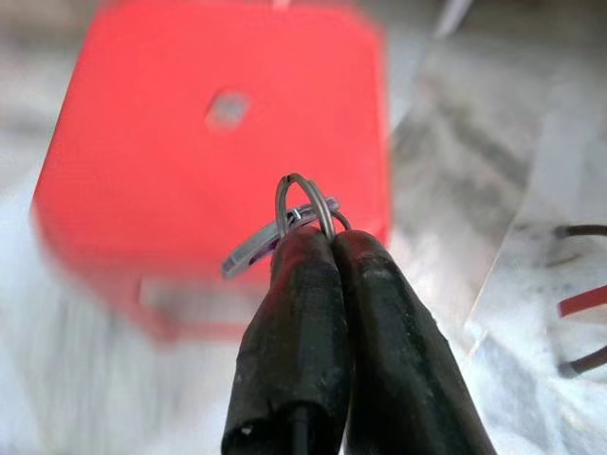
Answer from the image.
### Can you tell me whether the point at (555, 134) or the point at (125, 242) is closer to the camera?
The point at (125, 242) is the nearer one.

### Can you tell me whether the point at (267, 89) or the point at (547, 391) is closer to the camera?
The point at (267, 89) is the nearer one.

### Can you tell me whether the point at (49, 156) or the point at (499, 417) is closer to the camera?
The point at (49, 156) is the nearer one.

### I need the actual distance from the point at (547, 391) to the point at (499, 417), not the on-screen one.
About 10.6 centimeters.

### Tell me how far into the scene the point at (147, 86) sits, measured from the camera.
The camera is 31.5 centimeters from the point at (147, 86).

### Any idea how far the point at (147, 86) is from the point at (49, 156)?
I'd say 9.3 centimeters.

